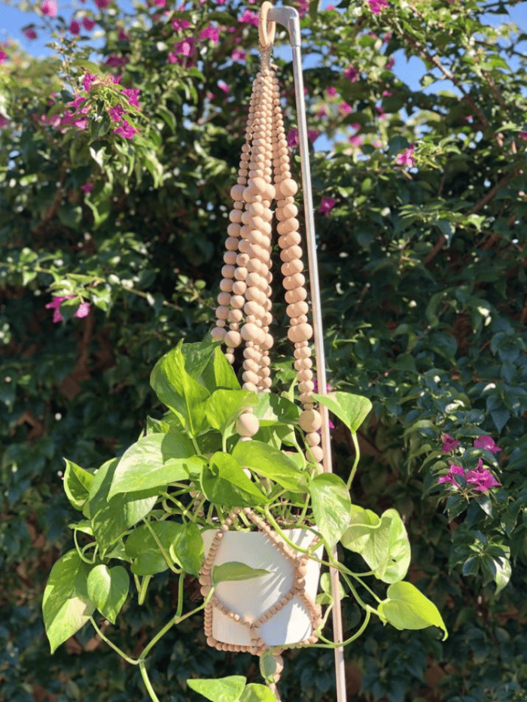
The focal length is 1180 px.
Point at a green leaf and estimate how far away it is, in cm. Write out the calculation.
Position in the image: (66, 599)
Endpoints: (53, 652), (74, 549)
Span in pixels = sqrt((74 - 53)^2 + (652 - 549)^2) = 105 px
Actual span: about 12.3 cm
Distance = focal length * actual span / span in pixels = 1180 * 12.3 / 105 = 138.2 cm
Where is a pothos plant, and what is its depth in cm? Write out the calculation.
Position in the image: (202, 498)
Endpoints: (69, 525), (394, 510)
Span in pixels = sqrt((394 - 69)^2 + (525 - 510)^2) = 325 px
Actual span: about 37.7 cm
Distance = focal length * actual span / span in pixels = 1180 * 37.7 / 325 = 136.9 cm
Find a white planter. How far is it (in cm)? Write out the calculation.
Position in the image: (261, 594)
Endpoints: (251, 651), (284, 530)
Span in pixels = sqrt((284 - 251)^2 + (651 - 530)^2) = 125 px
Actual span: about 14.2 cm
Distance = focal length * actual span / span in pixels = 1180 * 14.2 / 125 = 134.0 cm
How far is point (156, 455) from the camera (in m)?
1.30
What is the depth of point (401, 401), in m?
1.78
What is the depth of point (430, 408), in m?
1.76
